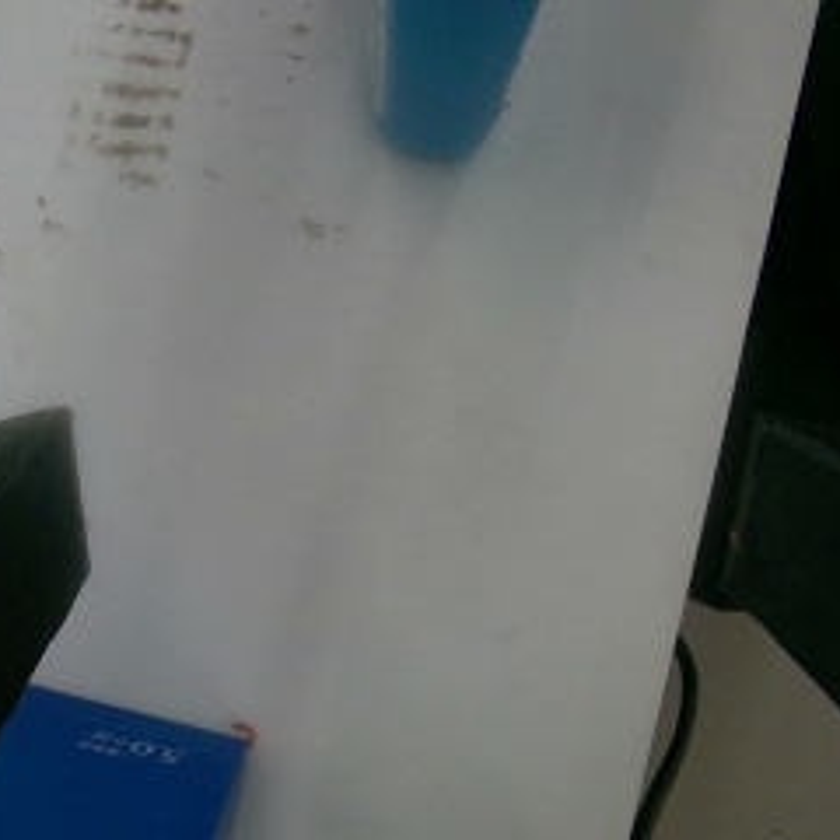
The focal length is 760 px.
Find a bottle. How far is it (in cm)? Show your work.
Pixel: (446, 71)
Endpoints: (382, 75), (507, 83)
Span in pixels = sqrt((507 - 382)^2 + (83 - 75)^2) = 125 px
Physical span: about 3.8 cm
Distance = focal length * physical span / span in pixels = 760 * 3.8 / 125 = 23.1 cm
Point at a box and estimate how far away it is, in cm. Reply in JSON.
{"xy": [117, 757], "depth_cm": 24.5}
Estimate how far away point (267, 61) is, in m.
0.28
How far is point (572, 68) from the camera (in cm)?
27.9
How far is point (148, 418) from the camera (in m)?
0.28
